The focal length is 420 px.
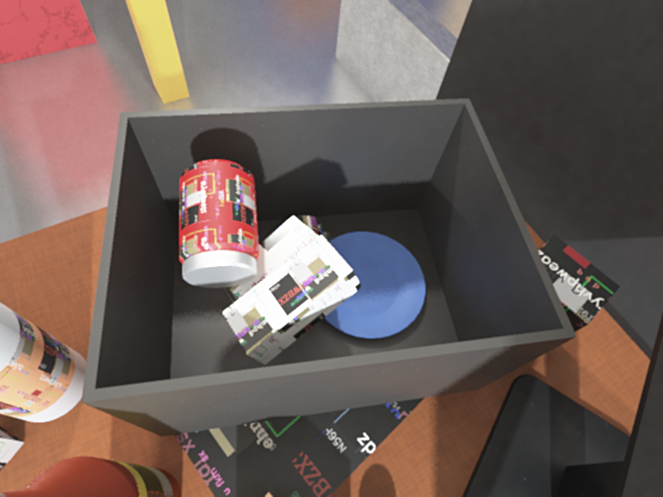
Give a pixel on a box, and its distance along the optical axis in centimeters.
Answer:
(291, 301), 37.2 centimeters

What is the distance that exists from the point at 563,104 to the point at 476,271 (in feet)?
1.061

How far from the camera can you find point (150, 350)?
1.485 feet

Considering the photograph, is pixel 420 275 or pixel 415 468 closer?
pixel 415 468

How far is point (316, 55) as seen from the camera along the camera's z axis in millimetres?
1972

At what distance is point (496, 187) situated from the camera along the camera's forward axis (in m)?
0.450

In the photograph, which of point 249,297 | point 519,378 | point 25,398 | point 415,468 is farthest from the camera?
point 519,378

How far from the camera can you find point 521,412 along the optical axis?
53.2cm

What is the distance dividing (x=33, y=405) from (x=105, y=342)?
0.191m

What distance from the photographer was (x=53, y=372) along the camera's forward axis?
0.443 metres

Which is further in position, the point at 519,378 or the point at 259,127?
the point at 519,378

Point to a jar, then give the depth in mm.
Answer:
(218,225), 384 mm

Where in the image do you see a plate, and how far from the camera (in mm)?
(382,286), 609 mm

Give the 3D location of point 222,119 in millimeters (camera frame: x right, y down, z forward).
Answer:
(-121, -144, 469)

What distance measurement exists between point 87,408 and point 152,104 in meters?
1.524

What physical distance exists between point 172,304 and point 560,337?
0.462 metres

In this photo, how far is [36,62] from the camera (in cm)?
179.4

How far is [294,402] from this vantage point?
1.422ft

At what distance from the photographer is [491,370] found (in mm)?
442

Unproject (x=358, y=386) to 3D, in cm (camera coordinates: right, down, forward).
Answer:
(2.7, 13.4, 40.7)
